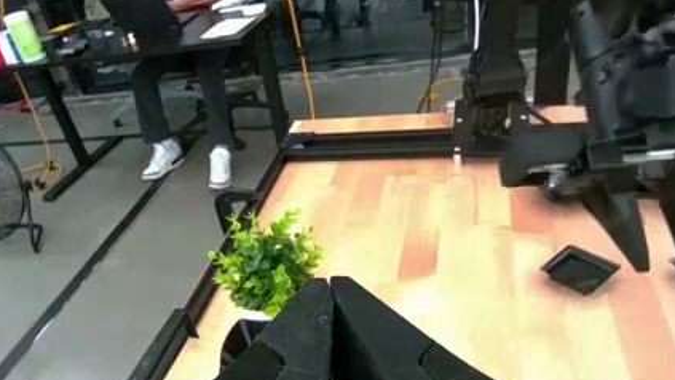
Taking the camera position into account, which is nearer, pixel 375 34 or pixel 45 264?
pixel 45 264

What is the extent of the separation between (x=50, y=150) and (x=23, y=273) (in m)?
1.308

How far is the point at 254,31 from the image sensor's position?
80.32 inches

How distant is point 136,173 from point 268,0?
1119 mm

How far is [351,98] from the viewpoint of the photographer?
312.1 cm

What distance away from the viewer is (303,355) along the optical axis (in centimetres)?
6.9

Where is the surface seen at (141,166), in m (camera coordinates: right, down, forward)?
(-1.077, -0.127, 2.736)

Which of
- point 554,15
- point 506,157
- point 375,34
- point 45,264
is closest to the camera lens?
point 506,157

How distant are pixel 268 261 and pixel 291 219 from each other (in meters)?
0.052

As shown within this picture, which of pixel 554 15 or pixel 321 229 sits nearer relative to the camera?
pixel 321 229

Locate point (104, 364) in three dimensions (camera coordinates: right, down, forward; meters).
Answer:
(-0.742, 0.557, 1.549)

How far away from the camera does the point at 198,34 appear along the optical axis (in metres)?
2.042

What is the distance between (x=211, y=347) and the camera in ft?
1.933

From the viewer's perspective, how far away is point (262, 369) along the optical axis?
0.064m

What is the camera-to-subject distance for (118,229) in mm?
2189

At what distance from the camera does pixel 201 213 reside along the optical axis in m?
2.250

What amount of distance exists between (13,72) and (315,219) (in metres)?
2.094

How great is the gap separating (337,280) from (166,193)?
8.119ft

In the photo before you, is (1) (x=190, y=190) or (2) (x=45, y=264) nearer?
(2) (x=45, y=264)

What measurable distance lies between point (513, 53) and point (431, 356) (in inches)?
30.80

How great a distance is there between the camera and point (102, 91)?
3.798 meters

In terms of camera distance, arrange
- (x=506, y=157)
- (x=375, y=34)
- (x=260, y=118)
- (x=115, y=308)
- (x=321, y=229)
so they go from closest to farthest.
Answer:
(x=506, y=157) < (x=321, y=229) < (x=115, y=308) < (x=260, y=118) < (x=375, y=34)

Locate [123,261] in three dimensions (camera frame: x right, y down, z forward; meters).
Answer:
(-0.873, 0.289, 2.014)
